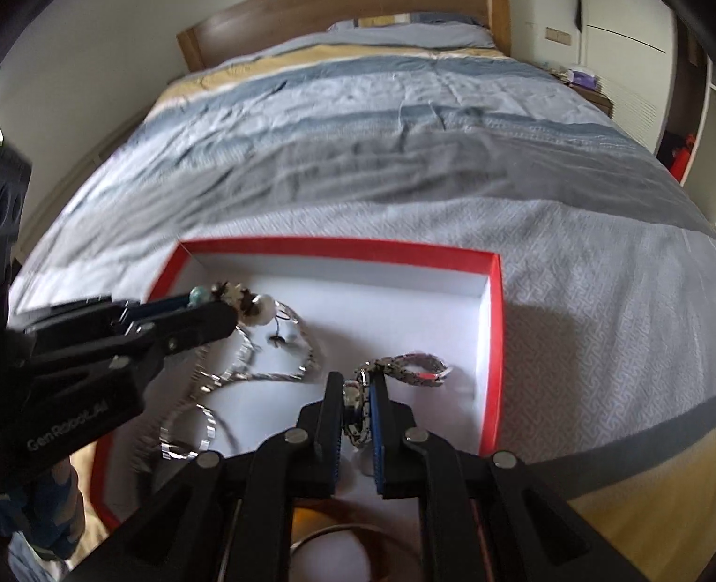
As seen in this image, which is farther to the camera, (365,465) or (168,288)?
(168,288)

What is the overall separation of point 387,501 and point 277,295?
5.33 inches

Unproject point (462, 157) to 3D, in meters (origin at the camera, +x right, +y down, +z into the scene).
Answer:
(0.102, -0.132, 0.249)

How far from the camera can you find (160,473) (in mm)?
122

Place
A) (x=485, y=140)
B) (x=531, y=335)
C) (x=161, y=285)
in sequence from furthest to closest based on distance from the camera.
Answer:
(x=485, y=140)
(x=161, y=285)
(x=531, y=335)

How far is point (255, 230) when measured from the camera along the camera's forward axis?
0.231 metres

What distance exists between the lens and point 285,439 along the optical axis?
74mm

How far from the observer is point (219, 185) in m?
0.308

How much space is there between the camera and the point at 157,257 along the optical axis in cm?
24.8

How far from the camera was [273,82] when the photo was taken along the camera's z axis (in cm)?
69.9

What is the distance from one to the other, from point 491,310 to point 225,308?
0.124 meters

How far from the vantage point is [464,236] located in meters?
0.179

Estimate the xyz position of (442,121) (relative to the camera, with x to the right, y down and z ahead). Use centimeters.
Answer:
(10.9, -22.2, 31.7)

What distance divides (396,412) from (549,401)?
8.7 cm

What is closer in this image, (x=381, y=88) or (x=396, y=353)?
(x=396, y=353)

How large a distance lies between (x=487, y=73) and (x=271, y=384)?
80.8cm

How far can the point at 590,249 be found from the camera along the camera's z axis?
161 mm

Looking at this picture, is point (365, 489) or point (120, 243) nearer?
point (365, 489)

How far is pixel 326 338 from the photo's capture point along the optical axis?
15.8cm

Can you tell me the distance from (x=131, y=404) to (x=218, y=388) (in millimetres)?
97

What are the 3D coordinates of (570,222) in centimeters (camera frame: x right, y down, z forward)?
(16.8, -5.6, 17.8)

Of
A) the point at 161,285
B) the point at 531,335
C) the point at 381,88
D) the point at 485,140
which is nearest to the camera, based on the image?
the point at 531,335

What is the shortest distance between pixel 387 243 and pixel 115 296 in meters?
0.292
